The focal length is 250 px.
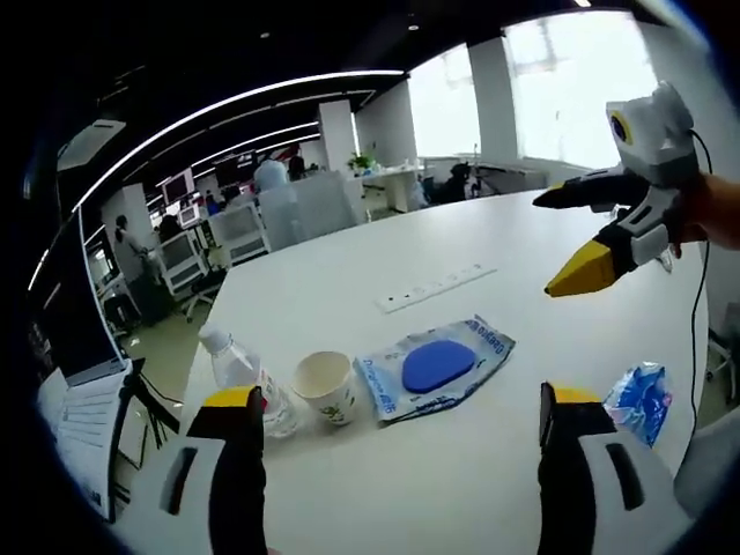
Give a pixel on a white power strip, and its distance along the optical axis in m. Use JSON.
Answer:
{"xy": [434, 289], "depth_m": 0.514}

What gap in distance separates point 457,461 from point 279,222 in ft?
3.85

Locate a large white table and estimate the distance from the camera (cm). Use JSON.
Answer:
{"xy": [347, 265], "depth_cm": 68.2}

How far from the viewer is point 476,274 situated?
21.34 inches

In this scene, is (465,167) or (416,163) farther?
(416,163)

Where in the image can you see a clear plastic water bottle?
[245, 377]

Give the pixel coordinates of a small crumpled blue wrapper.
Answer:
(638, 400)

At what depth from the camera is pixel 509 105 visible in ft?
6.56

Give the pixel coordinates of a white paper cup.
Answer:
[325, 385]

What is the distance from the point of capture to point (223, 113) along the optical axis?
2894 mm

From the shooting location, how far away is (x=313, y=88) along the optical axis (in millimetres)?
3443

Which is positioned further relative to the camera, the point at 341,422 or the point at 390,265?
the point at 390,265

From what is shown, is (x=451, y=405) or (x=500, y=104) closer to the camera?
(x=451, y=405)

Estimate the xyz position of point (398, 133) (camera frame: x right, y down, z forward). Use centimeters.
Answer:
(10.6, -312.9, 437.0)

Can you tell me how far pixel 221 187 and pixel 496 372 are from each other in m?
3.40

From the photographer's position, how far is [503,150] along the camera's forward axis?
95.31 inches

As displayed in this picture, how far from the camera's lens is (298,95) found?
138.37 inches

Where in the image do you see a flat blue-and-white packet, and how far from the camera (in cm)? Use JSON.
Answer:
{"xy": [435, 368], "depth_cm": 32.5}

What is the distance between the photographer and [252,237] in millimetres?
2052

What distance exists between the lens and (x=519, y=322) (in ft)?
1.27

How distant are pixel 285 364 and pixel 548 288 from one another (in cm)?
39.9

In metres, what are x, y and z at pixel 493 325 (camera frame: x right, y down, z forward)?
(0.172, 0.069, 0.393)

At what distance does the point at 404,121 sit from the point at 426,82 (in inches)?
41.34
